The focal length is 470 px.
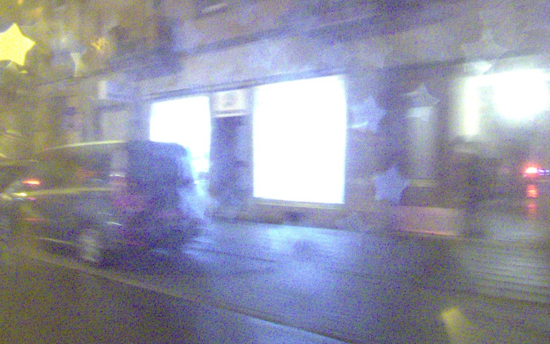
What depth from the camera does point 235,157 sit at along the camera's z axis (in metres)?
12.0

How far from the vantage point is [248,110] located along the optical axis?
35.2ft

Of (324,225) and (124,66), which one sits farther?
(124,66)

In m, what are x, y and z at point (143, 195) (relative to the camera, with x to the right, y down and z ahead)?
(-1.81, 0.31, 6.32)

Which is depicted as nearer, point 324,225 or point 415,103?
point 415,103

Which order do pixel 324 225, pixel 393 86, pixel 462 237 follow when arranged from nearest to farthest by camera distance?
1. pixel 462 237
2. pixel 393 86
3. pixel 324 225

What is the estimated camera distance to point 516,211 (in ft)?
41.3

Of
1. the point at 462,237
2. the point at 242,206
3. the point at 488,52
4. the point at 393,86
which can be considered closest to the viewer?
the point at 488,52

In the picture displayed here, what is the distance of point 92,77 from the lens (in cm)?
1450

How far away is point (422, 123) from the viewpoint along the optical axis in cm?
889

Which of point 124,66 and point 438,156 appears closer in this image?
point 438,156

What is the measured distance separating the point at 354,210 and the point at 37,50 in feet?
45.6

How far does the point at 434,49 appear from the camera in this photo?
8.31 meters

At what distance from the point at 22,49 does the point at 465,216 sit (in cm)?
1709

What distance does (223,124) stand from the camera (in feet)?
38.0

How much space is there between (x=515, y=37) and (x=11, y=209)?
8.90 metres

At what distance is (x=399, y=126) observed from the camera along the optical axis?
908 centimetres

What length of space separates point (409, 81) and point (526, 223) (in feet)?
13.4

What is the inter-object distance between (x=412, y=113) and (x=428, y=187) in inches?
52.9

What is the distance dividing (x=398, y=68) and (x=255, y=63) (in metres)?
3.22

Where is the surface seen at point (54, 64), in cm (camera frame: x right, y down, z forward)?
(-790, -372, 1593)

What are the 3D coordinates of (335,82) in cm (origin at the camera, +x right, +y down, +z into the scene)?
(124, -182, 988)

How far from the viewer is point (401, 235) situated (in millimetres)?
8968
